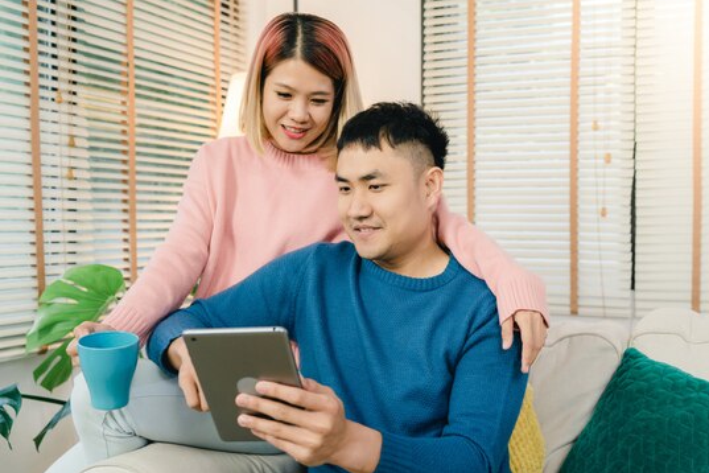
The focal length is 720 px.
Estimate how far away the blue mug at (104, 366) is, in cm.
110.0
